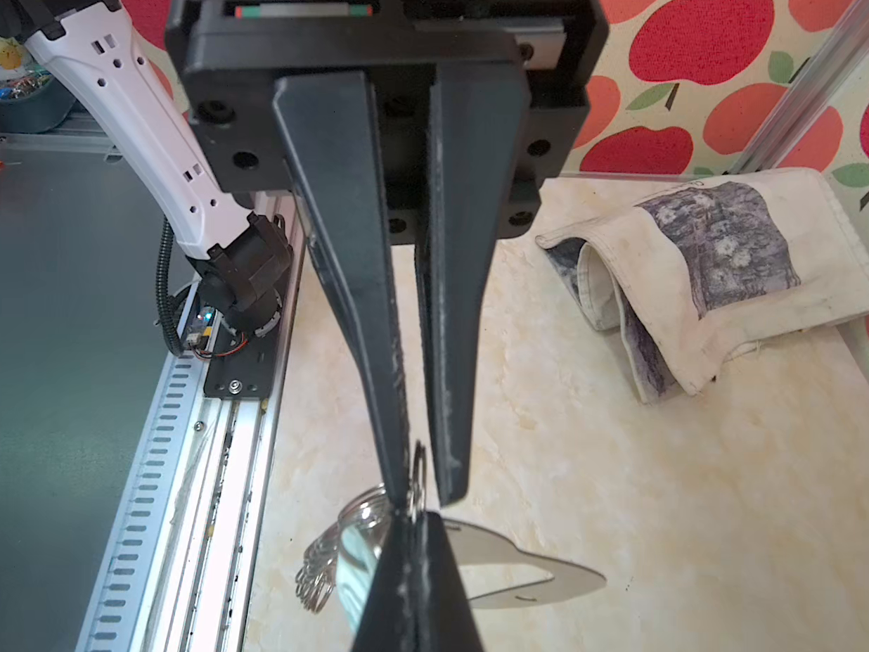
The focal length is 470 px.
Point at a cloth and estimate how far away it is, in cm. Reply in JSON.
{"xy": [732, 261], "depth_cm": 57.7}
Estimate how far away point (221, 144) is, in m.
0.100
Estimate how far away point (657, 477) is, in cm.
49.9
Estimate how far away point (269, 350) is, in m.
0.544
